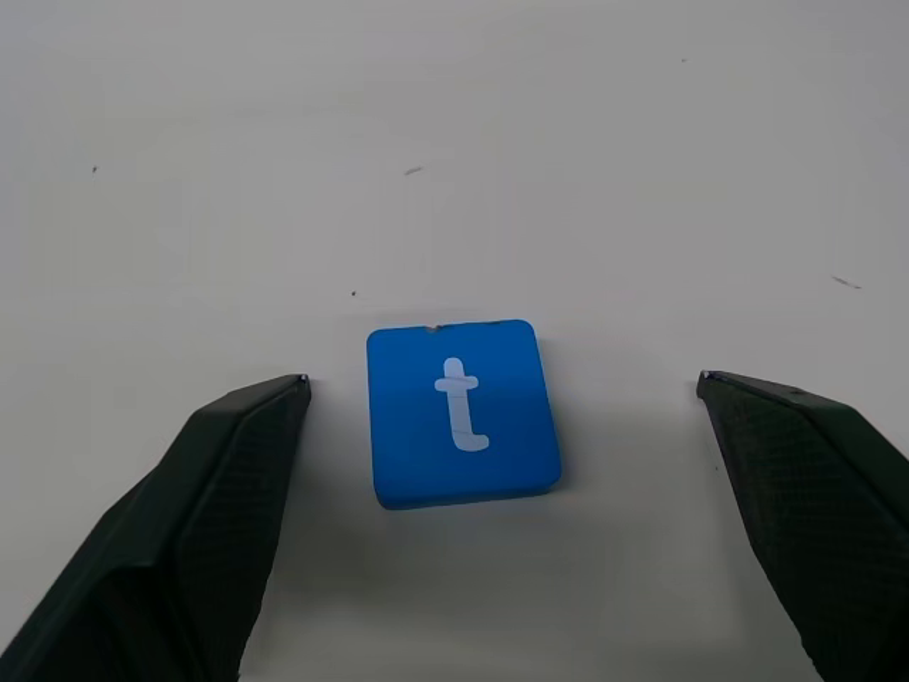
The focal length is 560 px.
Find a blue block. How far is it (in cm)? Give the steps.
Pixel: (462, 425)
Opposite edges: (455, 324), (469, 501)
Span in the image = √((469 − 455)² + (501 − 324)²) = 178 px
True span ≈ 3.2 cm
Distance = focal length × true span ÷ span in the image = 560 × 3.2 ÷ 178 = 10.1 cm
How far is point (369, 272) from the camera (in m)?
0.122
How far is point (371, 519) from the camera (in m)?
0.100
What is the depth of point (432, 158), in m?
0.140
